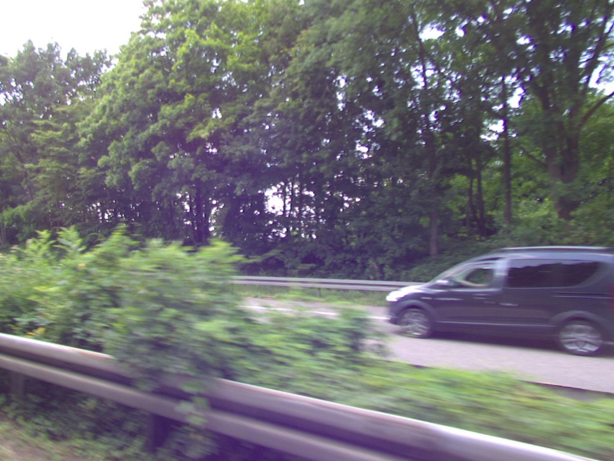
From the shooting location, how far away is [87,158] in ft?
93.2

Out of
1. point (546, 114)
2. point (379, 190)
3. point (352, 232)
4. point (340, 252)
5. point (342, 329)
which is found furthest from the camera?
point (340, 252)

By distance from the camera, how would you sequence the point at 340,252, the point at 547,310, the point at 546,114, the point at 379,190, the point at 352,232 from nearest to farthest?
the point at 547,310 → the point at 546,114 → the point at 379,190 → the point at 352,232 → the point at 340,252

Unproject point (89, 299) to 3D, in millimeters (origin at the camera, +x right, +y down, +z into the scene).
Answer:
(-2591, 806, 5971)

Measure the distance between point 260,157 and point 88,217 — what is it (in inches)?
619

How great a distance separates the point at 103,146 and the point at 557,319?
25.7m

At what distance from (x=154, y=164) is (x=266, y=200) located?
565 cm

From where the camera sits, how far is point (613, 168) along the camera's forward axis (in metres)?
24.3

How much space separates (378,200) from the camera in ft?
67.2

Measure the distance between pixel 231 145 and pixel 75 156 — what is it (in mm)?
10889

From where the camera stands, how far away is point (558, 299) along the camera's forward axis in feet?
32.3

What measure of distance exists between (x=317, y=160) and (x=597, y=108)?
8.84m

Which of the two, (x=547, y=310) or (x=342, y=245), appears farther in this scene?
(x=342, y=245)

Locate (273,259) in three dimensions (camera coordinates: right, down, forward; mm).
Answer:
(-1690, 1393, 26143)

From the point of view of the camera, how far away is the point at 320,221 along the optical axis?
22.6 meters

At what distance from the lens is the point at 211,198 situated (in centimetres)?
2640

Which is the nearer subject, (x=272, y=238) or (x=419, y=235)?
(x=419, y=235)

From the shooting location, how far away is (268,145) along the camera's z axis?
22.6 m

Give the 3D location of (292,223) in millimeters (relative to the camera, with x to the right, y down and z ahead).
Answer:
(-653, -277, 23080)

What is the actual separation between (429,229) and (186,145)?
11.3 m

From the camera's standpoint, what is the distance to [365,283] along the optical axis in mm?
17761

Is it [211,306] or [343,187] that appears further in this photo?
[343,187]

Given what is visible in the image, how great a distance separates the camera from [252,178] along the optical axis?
22.2 metres
